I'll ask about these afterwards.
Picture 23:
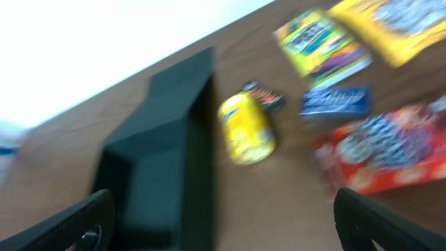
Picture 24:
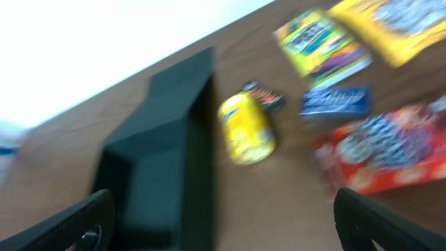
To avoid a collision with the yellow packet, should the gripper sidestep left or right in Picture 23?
Left.
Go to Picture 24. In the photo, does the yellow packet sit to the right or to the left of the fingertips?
Right.
